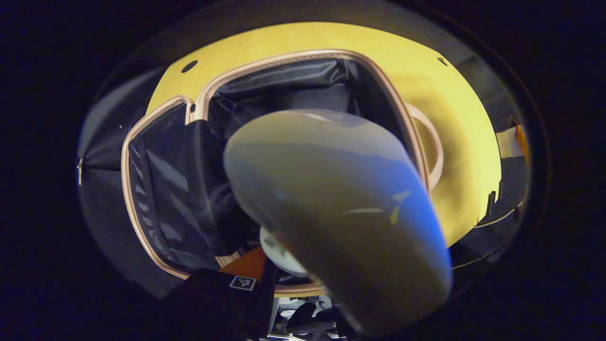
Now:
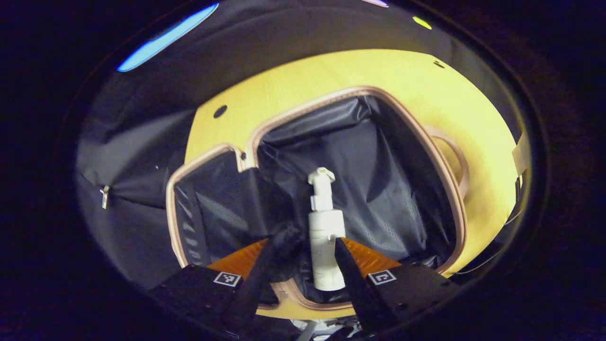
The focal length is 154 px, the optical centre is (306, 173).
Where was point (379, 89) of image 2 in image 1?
[362, 56]
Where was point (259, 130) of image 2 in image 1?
[216, 81]
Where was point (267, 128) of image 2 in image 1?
[226, 78]
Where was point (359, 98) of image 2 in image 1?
[338, 61]
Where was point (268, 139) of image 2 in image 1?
[225, 90]
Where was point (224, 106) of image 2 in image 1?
[195, 61]
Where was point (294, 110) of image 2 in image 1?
[259, 62]
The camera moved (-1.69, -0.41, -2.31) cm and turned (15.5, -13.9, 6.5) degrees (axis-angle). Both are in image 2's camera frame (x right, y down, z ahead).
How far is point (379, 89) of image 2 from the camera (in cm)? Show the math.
Same point in image 1: (362, 56)
Lens distortion: too large to triangulate
Depth ~ 18.3 cm
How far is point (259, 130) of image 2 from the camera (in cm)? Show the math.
Same point in image 1: (216, 81)
Lens distortion: too large to triangulate
Depth ~ 21.9 cm
